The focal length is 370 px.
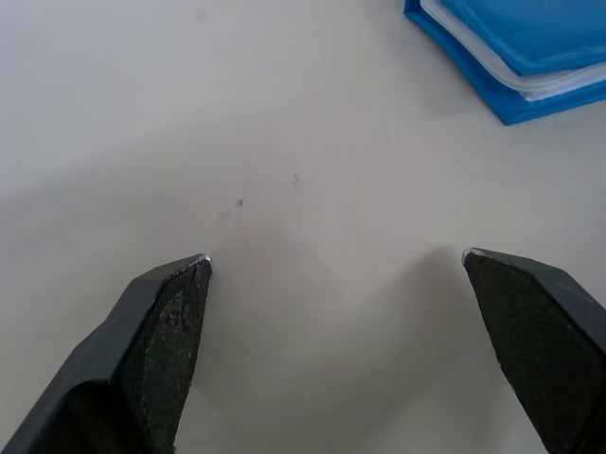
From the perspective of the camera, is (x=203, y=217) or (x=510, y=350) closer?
(x=510, y=350)

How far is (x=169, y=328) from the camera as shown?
71 mm

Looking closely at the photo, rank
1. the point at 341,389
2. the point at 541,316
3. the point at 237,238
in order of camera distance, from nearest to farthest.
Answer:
the point at 541,316 < the point at 341,389 < the point at 237,238

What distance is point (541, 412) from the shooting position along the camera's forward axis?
70mm

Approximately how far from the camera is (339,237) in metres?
0.112

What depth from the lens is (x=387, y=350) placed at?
9.5 centimetres

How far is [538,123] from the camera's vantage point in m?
0.142

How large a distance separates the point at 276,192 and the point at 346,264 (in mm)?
33

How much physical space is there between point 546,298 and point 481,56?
113 mm

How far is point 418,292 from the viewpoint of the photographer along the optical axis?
0.104 metres

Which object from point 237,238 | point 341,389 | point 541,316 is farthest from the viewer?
point 237,238

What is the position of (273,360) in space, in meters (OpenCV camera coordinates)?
(-0.008, 0.034, 0.093)

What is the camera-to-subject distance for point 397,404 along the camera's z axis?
0.088 meters

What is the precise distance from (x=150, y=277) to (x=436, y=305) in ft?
0.241

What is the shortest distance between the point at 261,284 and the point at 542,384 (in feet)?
0.222

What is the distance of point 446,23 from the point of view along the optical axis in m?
0.156

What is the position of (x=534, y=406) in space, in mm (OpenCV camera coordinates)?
(45, 35, 72)

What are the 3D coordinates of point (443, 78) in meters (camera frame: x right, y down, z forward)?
(0.058, -0.062, 0.155)

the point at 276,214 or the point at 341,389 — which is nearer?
the point at 341,389

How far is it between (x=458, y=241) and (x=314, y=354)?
57 mm

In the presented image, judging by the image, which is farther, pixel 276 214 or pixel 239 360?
pixel 276 214

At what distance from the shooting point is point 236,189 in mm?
121

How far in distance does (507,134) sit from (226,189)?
106mm
